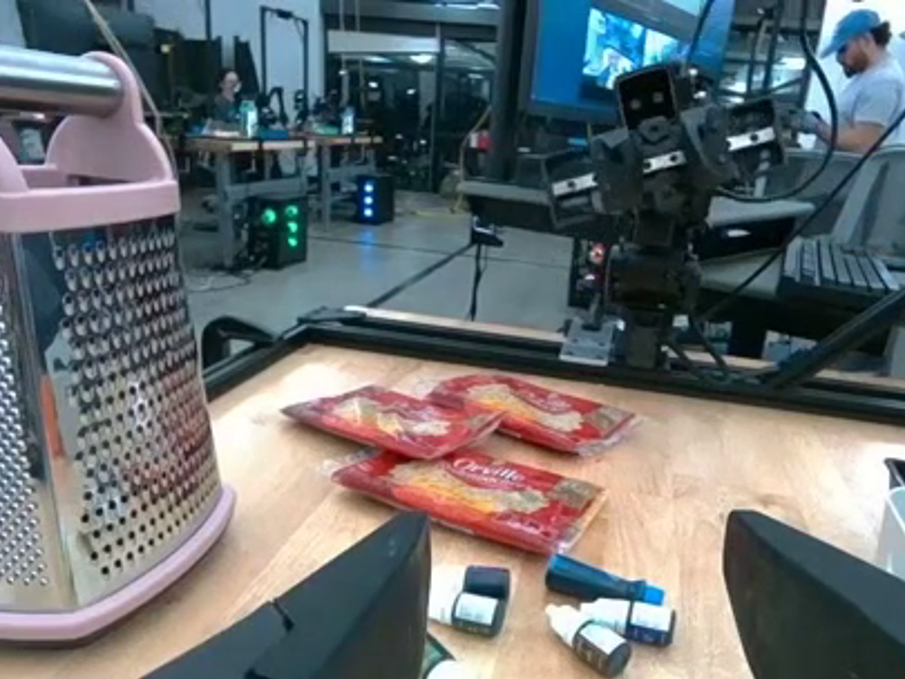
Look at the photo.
Still short of the perforated shiny metal grater located at (68, 503) after the jaws advance 300 mm straight ahead?
Nope
How far must the arm move sideways so the gripper is aligned with the perforated shiny metal grater located at (68, 503)? (Unit: mm) A rough figure will do.
Left: 202 mm
